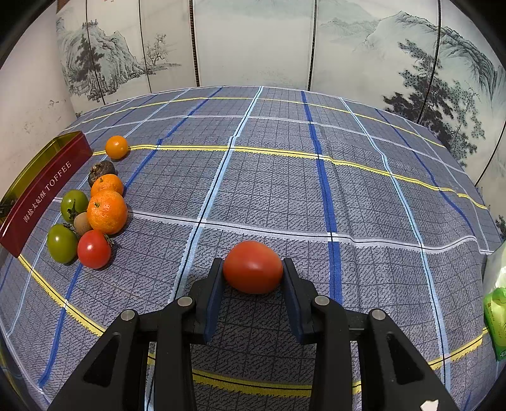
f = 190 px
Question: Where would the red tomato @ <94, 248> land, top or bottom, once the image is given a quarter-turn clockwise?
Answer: Top.

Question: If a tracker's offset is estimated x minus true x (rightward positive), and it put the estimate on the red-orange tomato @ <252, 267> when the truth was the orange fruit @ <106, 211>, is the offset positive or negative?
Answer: Positive.

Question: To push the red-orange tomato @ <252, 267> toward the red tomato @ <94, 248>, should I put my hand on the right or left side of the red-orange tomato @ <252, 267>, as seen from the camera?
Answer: Right.

